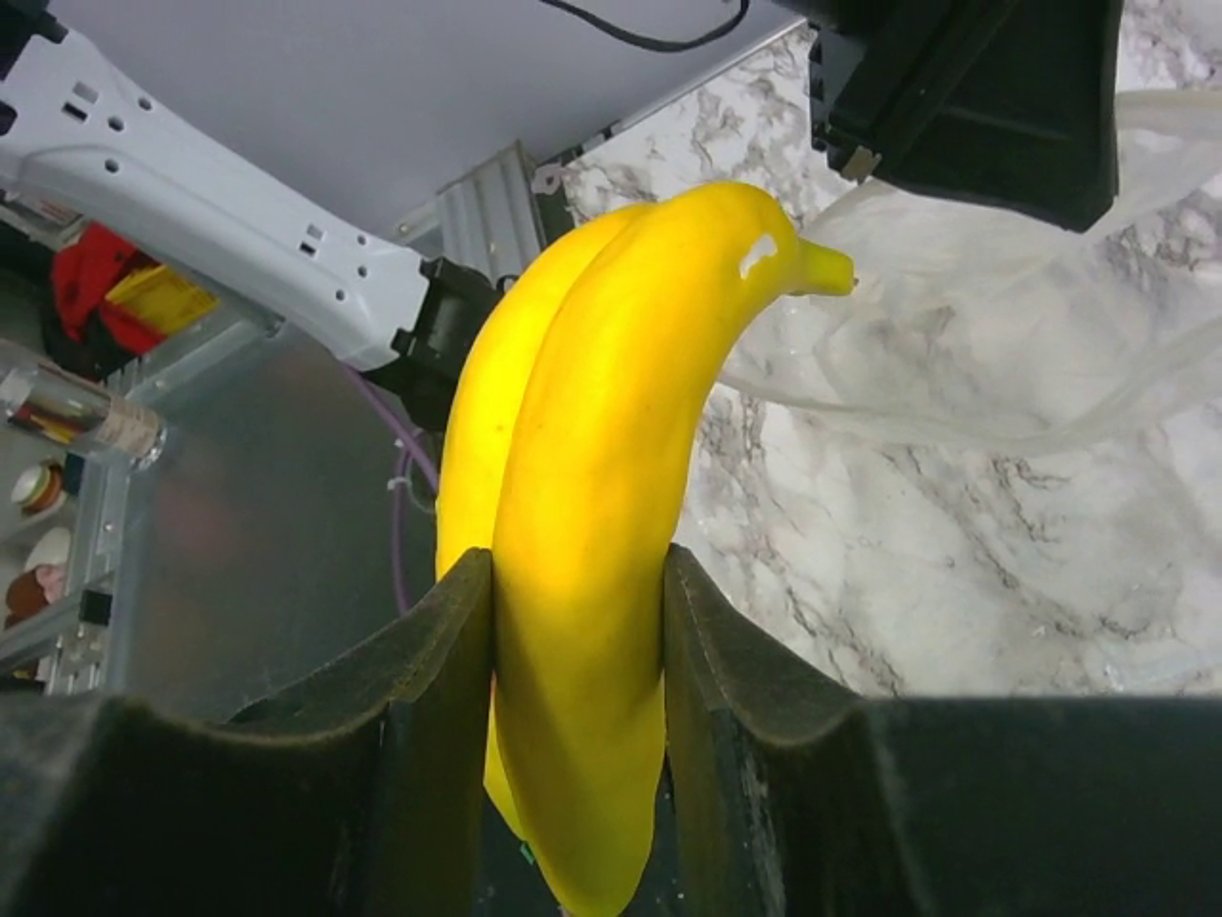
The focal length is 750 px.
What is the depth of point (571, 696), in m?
0.128
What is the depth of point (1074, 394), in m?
0.387
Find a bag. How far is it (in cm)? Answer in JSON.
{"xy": [995, 329], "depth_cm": 42.0}
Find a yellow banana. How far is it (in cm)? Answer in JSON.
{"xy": [642, 333], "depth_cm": 13.0}
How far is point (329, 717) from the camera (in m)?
0.069
